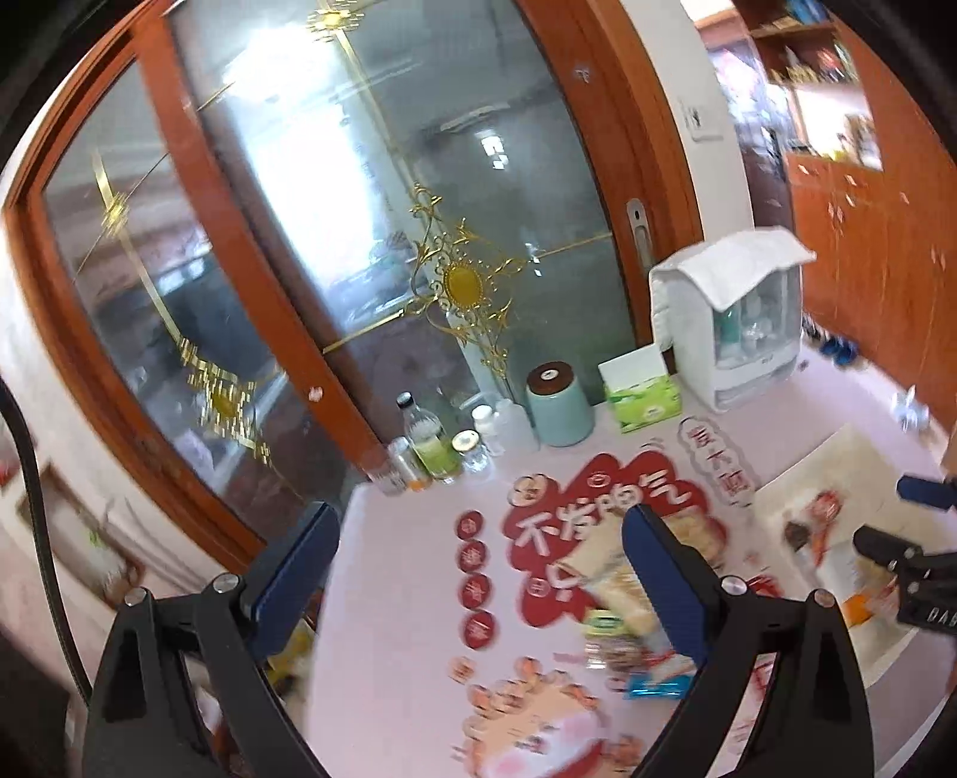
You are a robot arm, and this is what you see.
Which half of the photo could you skip when looking for the green tissue box seen at (643, 395), left or right?
A) right
B) left
Answer: B
Scanning the photo from its left edge to its right, does the centre come before or after the green tissue box seen at (643, 395)?
A) after
B) before
Answer: B
